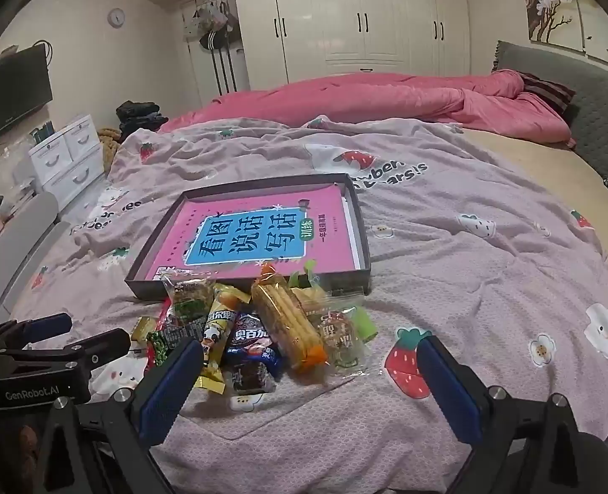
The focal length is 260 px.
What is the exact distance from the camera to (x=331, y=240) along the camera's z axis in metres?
0.337

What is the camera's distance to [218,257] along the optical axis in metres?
0.334

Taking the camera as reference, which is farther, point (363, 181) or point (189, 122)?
point (189, 122)

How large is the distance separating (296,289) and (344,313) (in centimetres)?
5.0

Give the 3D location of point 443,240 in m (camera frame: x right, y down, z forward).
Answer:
(0.181, -0.011, 0.300)

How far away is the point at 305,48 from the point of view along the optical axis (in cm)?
203.1

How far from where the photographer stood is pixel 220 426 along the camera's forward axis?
17.3cm

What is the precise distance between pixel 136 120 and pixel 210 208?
6.557 feet

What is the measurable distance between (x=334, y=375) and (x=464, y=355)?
0.120 metres

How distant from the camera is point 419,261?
0.917 feet

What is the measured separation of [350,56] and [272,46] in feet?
2.586

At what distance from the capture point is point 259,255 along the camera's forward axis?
1.078ft

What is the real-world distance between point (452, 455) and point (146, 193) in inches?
26.17

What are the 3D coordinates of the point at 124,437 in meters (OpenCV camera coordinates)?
(-0.050, 0.050, 0.042)

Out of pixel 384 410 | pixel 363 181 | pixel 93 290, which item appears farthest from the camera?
pixel 363 181

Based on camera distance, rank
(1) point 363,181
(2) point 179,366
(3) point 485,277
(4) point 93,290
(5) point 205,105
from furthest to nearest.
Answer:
(5) point 205,105, (1) point 363,181, (4) point 93,290, (3) point 485,277, (2) point 179,366

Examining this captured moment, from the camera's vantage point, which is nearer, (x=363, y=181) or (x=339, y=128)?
(x=363, y=181)

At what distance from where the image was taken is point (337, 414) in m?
0.170

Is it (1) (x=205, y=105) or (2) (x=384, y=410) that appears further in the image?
(1) (x=205, y=105)

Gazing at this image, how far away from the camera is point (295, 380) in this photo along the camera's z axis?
201mm

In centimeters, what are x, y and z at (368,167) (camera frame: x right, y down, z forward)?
(12.0, -14.9, 45.6)

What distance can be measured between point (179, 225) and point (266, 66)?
8.356 ft

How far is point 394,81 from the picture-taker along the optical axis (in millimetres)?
1199
